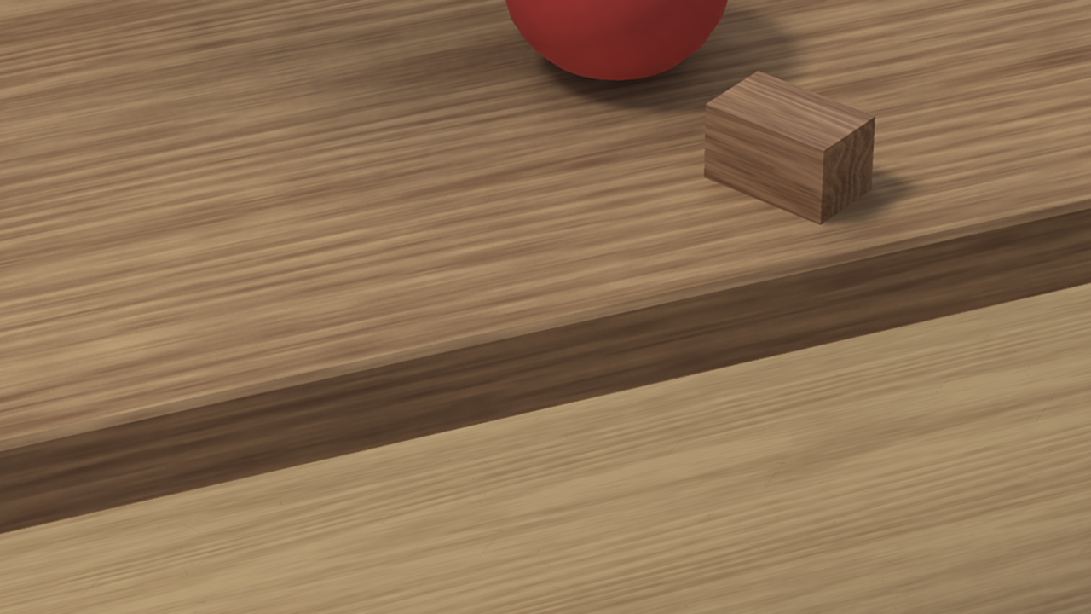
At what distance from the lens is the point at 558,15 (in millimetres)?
1111

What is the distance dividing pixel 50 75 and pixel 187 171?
7.5cm

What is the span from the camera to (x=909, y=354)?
7.829 feet

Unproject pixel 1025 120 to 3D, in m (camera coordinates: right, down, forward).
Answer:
(0.145, -0.056, 1.123)

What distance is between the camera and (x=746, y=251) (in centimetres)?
106.1

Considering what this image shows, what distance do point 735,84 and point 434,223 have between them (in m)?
0.12

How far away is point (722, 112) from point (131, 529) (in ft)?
3.95

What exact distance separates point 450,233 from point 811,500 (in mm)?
1206

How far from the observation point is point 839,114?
42.40 inches

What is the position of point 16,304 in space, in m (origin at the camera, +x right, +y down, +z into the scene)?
(-0.148, -0.001, 1.039)

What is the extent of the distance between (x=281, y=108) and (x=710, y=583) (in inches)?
42.97

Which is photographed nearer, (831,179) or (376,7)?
(831,179)

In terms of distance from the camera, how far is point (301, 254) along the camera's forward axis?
1.06 metres

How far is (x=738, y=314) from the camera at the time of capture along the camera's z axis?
105.5cm

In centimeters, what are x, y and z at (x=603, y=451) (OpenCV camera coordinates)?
(3.6, 8.9, 229.7)

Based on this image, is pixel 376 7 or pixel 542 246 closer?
pixel 542 246

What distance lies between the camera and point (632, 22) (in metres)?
1.11

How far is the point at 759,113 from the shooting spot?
1077 millimetres

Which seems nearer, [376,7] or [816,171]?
[816,171]

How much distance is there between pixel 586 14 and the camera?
1.11 meters
